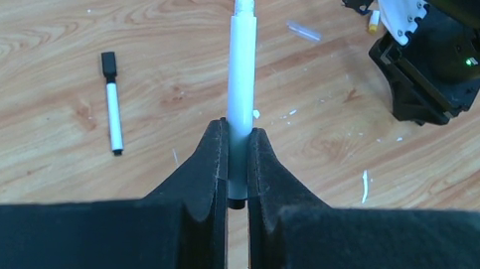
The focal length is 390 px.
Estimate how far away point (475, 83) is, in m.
0.352
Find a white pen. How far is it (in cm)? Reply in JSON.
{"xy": [240, 90], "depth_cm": 13.4}
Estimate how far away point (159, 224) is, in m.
0.034
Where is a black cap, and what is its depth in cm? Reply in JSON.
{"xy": [108, 59], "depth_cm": 38.4}
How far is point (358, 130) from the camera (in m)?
0.424
